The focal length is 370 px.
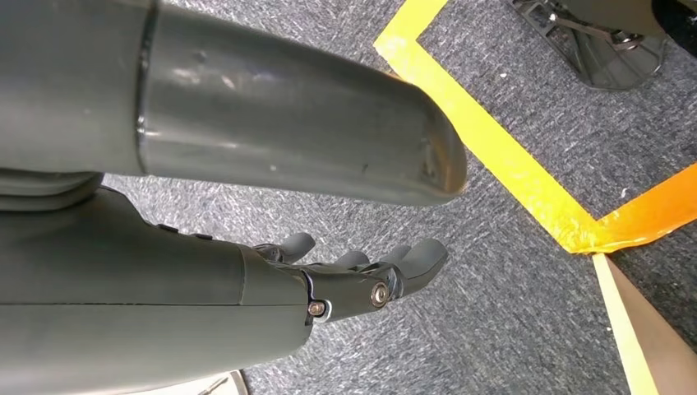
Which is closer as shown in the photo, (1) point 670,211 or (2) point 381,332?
(1) point 670,211

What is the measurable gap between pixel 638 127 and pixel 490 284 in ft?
1.039

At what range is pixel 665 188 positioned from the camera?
488mm

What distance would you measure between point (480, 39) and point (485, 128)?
5.70 inches

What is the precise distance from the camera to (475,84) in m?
0.605

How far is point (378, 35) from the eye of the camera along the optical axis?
66.6 centimetres

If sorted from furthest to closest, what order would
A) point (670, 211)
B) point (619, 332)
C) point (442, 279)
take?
1. point (442, 279)
2. point (670, 211)
3. point (619, 332)

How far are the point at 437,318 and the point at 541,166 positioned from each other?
0.325 metres

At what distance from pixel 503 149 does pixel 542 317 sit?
0.912 feet

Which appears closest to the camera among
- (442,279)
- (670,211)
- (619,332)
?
(619,332)

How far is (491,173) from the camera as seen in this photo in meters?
0.608

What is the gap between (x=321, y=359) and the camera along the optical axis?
0.818 meters

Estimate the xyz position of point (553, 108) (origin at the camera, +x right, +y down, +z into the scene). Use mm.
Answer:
(309, -133, 550)

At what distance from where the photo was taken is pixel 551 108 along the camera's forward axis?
0.552 metres

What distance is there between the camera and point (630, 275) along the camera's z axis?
519 mm

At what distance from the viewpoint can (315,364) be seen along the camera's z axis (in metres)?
0.832

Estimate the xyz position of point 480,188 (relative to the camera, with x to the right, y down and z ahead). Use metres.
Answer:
(0.222, -0.013, 0.619)

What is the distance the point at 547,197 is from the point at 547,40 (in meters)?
0.230

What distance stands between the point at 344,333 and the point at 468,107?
20.26 inches

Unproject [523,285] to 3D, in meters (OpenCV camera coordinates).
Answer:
(0.287, 0.145, 0.600)

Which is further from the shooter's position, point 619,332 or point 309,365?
point 309,365

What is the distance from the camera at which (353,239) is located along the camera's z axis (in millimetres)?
735

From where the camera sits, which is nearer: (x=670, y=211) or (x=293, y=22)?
(x=670, y=211)
